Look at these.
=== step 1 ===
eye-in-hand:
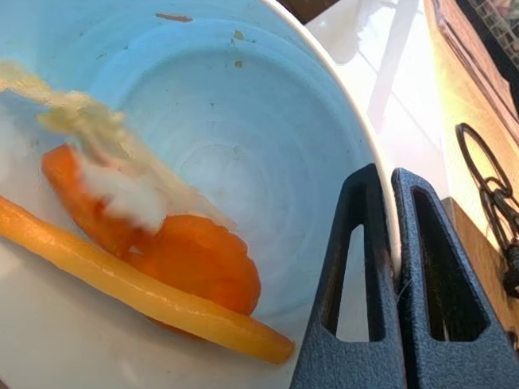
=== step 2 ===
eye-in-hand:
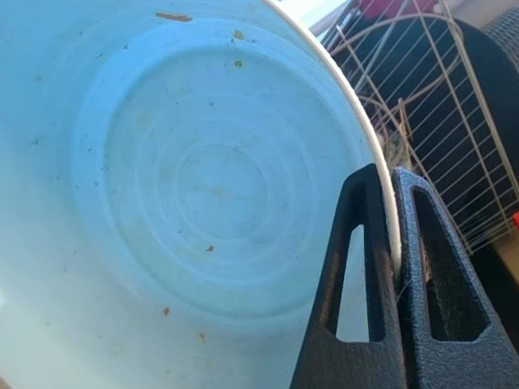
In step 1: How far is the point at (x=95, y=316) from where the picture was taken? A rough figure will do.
7 inches
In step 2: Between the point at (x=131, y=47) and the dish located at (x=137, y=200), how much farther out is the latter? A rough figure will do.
1 inch
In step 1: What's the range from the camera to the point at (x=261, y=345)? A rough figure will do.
6 inches
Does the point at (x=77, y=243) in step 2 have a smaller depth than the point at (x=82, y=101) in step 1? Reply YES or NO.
NO
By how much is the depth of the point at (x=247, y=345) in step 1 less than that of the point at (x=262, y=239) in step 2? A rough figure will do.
1 inch
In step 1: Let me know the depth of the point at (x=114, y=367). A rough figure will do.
6 inches
